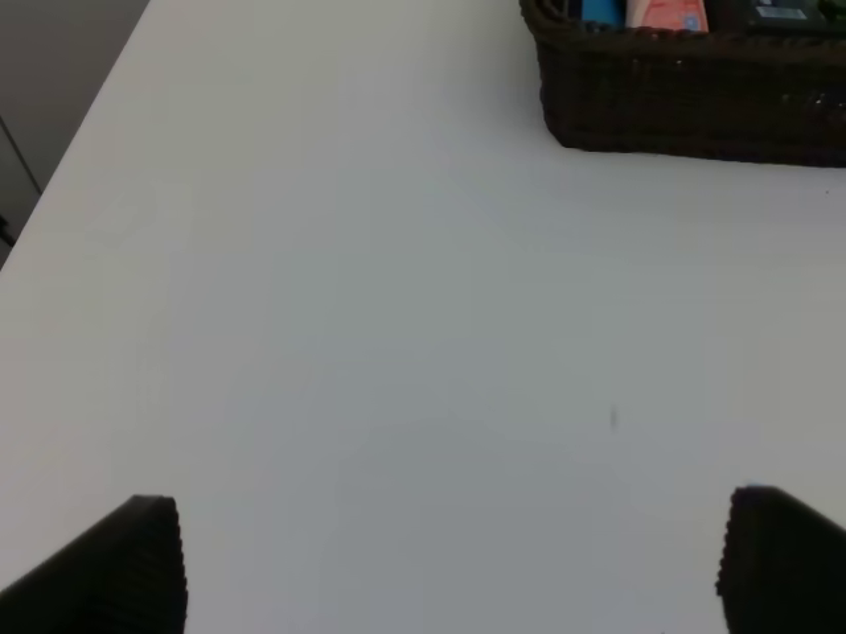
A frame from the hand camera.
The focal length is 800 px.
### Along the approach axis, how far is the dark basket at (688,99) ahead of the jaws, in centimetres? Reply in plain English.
For the fingertips to be even with the dark basket at (688,99), the arm must advance 37.4 centimetres.

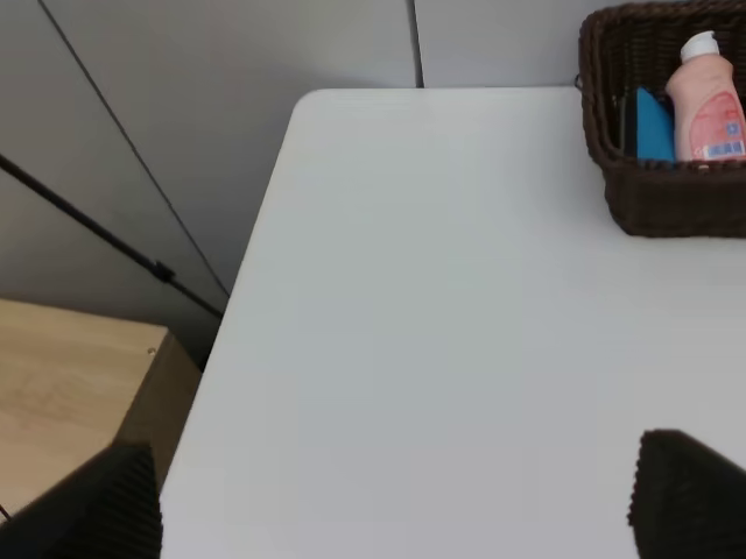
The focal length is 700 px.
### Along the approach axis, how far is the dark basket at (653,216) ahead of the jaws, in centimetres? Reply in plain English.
For the fingertips to be even with the dark basket at (653,216), the arm must advance 39.3 centimetres.

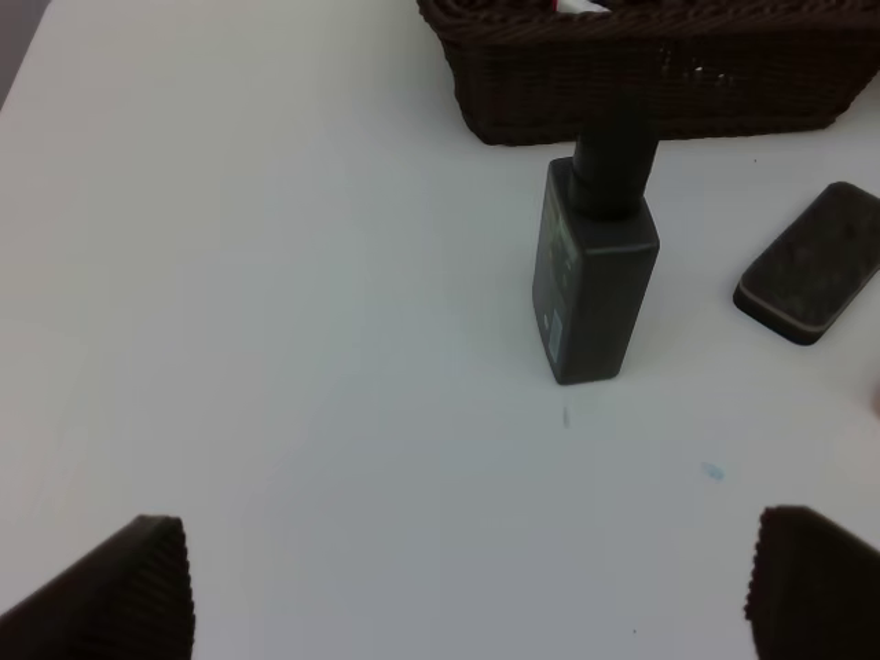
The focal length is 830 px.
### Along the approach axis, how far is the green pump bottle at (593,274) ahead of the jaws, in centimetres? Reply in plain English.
For the fingertips to be even with the green pump bottle at (593,274), the arm must advance 22.3 centimetres.

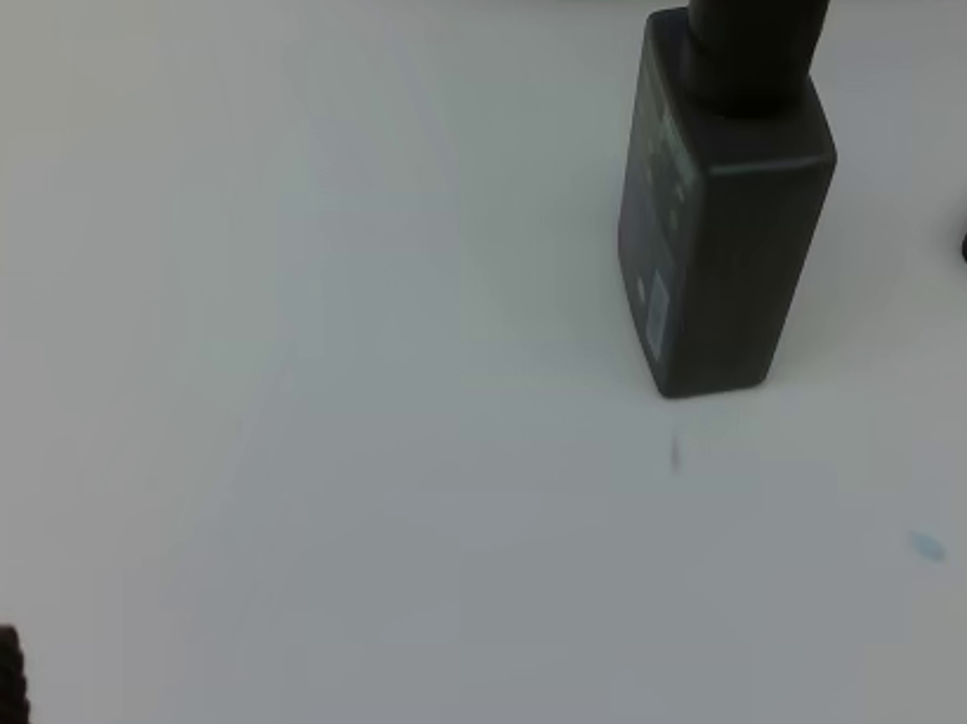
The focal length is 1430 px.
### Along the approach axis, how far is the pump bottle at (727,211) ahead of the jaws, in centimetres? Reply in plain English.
For the fingertips to be even with the pump bottle at (727,211), the arm must advance 22.4 centimetres.

